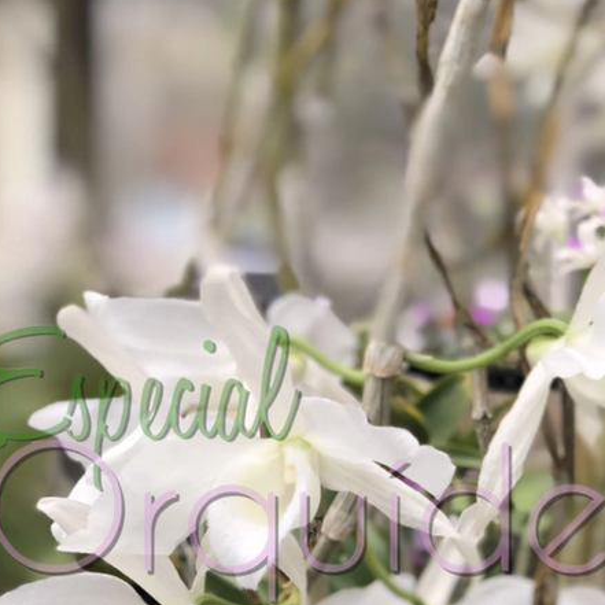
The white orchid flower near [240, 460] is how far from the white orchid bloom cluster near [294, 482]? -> 1.1 centimetres
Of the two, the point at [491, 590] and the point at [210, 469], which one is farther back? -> The point at [491, 590]
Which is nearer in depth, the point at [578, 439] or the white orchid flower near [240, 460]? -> The white orchid flower near [240, 460]
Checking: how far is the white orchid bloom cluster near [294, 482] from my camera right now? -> 35.5 centimetres
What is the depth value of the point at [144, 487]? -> 34.7 centimetres
